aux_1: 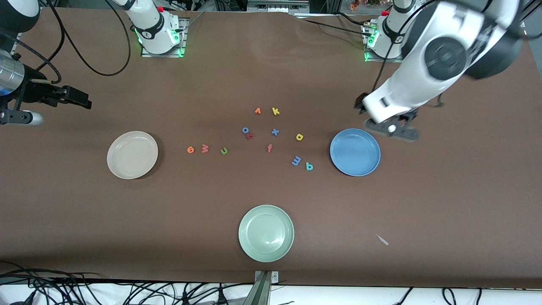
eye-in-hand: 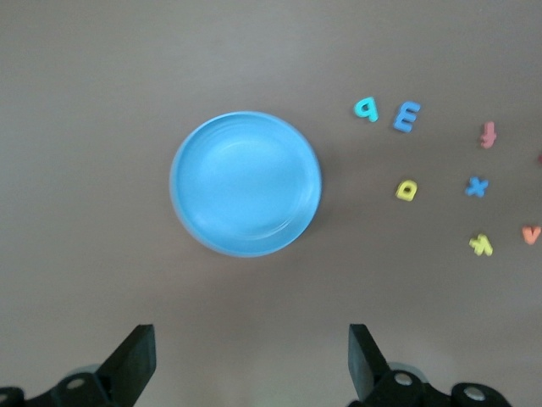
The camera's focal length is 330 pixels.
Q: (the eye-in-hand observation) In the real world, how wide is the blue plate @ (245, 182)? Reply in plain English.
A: Width-wise, the blue plate @ (245, 182) comes in at 19.8 cm.
